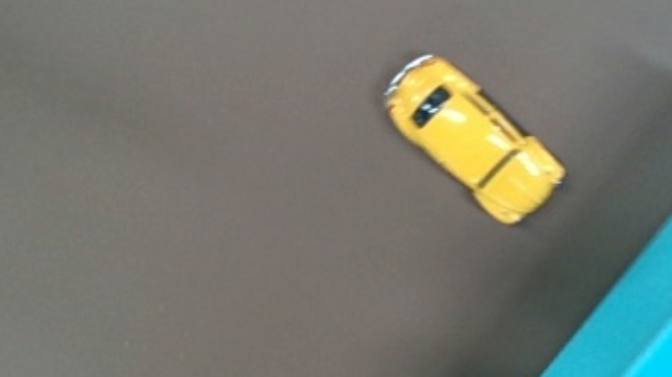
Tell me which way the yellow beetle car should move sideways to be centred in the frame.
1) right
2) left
2
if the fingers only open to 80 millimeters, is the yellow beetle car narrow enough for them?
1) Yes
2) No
1
